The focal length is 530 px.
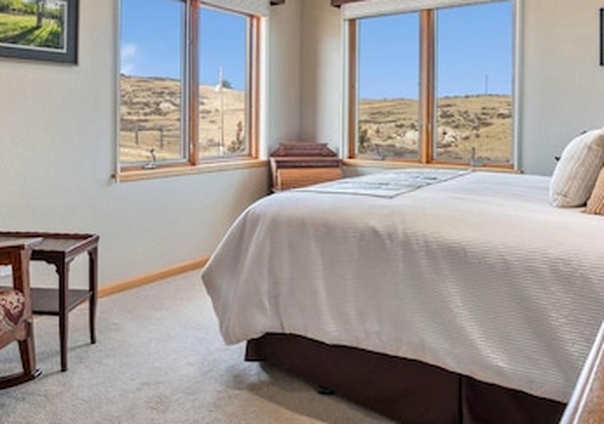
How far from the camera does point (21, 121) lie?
2.96 metres

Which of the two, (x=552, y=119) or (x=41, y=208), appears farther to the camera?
(x=552, y=119)

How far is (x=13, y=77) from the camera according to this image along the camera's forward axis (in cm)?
290

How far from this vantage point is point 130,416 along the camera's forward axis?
2.11 m

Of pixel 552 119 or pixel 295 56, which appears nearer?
pixel 552 119

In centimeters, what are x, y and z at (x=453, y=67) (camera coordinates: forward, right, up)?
(424, 123, 119)

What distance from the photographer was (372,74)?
4685mm

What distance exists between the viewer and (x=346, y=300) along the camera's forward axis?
2077mm

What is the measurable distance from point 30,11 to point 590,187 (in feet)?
9.82

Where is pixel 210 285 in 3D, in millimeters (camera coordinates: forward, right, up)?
(2463, -419, -326)

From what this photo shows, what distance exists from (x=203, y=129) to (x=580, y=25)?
285 centimetres

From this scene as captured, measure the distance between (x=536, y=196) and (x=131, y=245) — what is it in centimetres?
256

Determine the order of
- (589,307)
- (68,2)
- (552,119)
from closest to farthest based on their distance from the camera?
1. (589,307)
2. (68,2)
3. (552,119)

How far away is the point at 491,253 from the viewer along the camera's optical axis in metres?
1.75

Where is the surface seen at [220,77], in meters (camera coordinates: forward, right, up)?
(4.32, -0.68, 1.13)

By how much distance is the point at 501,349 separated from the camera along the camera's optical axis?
1729 millimetres

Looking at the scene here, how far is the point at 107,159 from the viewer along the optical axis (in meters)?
3.44

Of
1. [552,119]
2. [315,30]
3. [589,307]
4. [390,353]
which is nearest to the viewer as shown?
[589,307]

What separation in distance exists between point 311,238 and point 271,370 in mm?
720

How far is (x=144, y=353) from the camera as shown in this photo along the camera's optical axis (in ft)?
8.75

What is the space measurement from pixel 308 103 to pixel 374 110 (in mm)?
672

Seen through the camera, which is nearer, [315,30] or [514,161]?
[514,161]

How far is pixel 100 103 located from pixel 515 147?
2.93 meters
